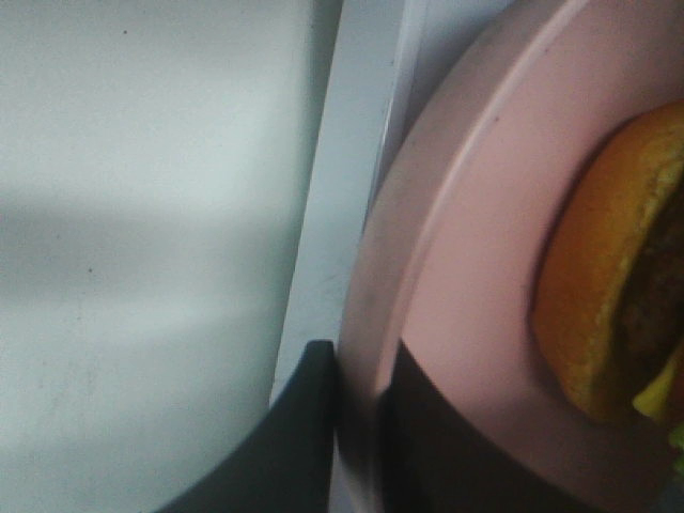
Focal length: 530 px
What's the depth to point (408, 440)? 7.8 cm
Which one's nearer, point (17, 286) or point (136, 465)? Point (17, 286)
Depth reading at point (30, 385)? 14.1 cm
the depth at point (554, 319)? 14.6 cm
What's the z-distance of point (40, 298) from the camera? 13.8 cm
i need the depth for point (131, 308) 15.3 cm
